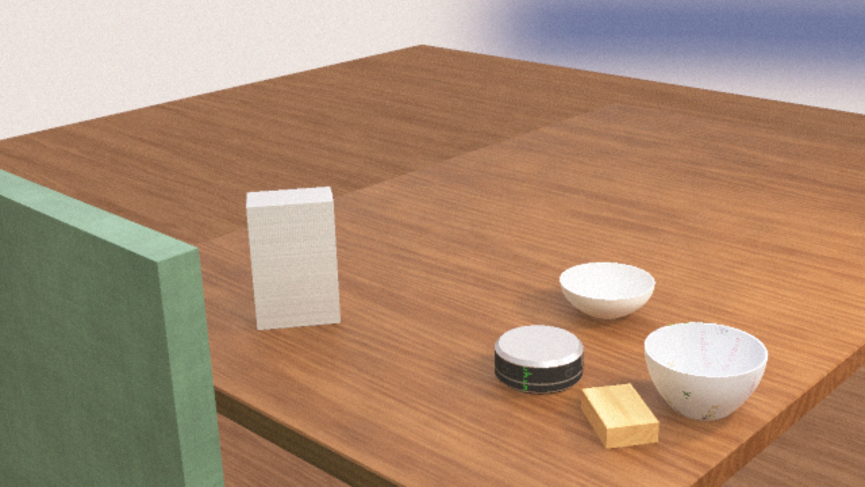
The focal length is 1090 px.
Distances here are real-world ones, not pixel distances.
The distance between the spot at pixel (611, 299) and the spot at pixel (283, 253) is 0.345m.
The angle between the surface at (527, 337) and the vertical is 90°.
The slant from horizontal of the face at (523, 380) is 90°.
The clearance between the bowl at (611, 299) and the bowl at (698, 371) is 0.111m.
